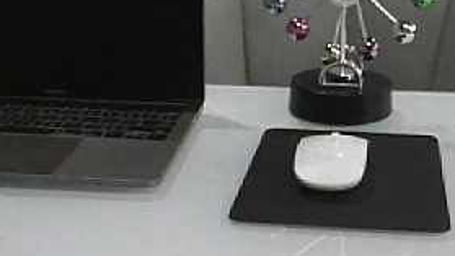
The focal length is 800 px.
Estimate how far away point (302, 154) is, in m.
0.650
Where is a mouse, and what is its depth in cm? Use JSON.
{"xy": [330, 158], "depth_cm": 64.3}
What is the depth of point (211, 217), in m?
0.591
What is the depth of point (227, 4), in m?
1.014
